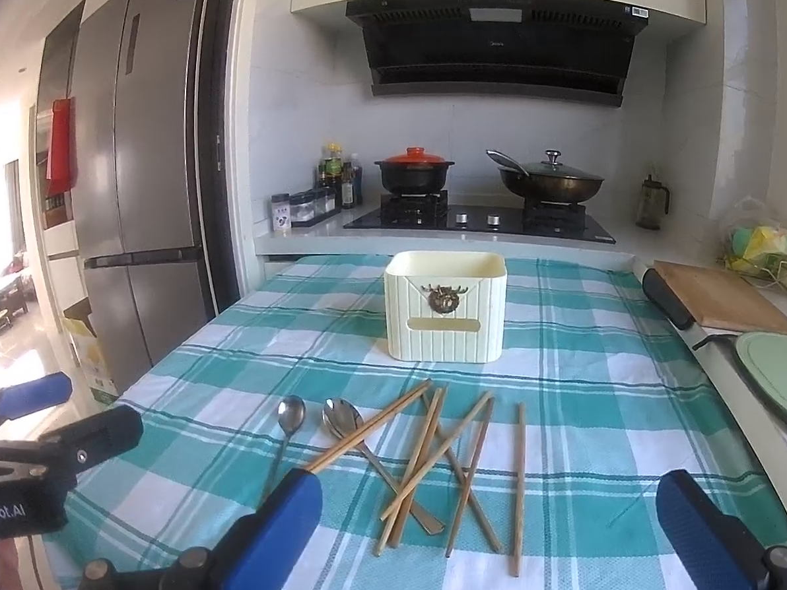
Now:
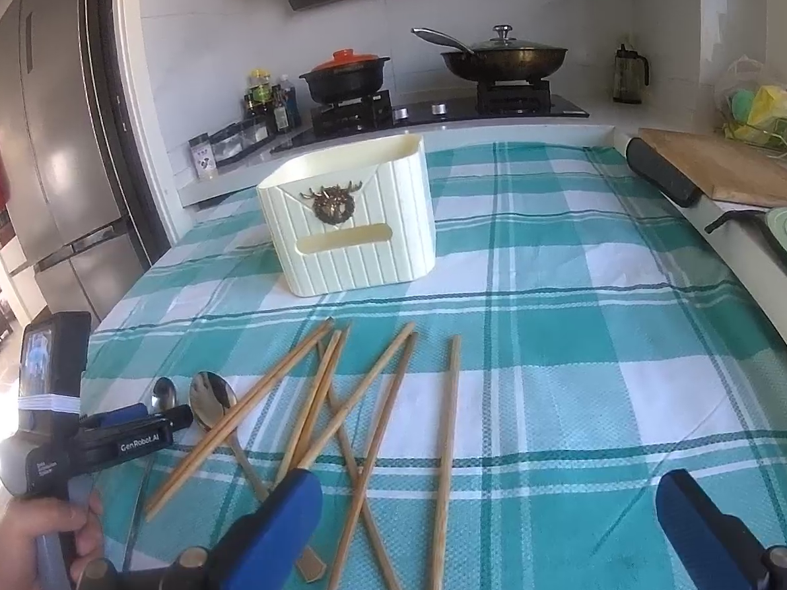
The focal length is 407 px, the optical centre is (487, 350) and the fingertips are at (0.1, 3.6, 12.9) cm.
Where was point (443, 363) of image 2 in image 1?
[514, 419]
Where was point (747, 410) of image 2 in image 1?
[707, 462]
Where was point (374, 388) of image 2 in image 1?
[467, 428]
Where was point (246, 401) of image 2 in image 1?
[371, 424]
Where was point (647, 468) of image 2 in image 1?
[641, 487]
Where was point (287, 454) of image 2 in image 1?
[411, 461]
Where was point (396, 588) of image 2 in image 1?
[493, 538]
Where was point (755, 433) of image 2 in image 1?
[710, 475]
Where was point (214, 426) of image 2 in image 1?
[346, 437]
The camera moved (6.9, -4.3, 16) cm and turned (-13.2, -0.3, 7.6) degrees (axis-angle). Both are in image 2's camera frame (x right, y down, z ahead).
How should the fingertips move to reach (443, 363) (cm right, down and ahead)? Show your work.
Same point in image 1: (514, 419)
Lens distortion: small
Corrected for the turn = (514, 419) rotated by (13.2, 0.3, -7.6) degrees = (518, 321)
Shift in x = 518 - 443 = 75 px
Pixels from centre = 518 - 487 = 31 px
Depth = (focal length · move right - pixels from centre · move ahead) / shift = (407 · 6.9 - 31 · 16) / 75 = (2808.3 - 496) / 75 = 2312.3 / 75 = 30.8 cm
Right of the camera = (x - centre x) · depth / focal length = (443 - 487) · 30.8 / 407 = -3.3 cm
Down from the camera = (y - centre y) · depth / focal length = (363 - 350) · 30.8 / 407 = 1.0 cm
Offset = (right, down, depth) - fingertips = (-3.3, 1.0, 30.8) - (0.1, 3.6, 12.9) = (-3.4, -2.6, 17.9) cm
Would the fingertips close on that exact spot? no
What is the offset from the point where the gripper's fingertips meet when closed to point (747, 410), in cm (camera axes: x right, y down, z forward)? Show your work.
Same point in image 1: (707, 462)
Lens distortion: too large to triangulate
Depth ≈ 24.4 cm
Right of the camera ≈ 18.5 cm
Down from the camera ≈ 4.2 cm
Offset = (right, down, depth) - fingertips = (18.5, 4.2, 24.4) - (0.1, 3.6, 12.9) = (18.4, 0.6, 11.5) cm
Would the fingertips close on that exact spot? no
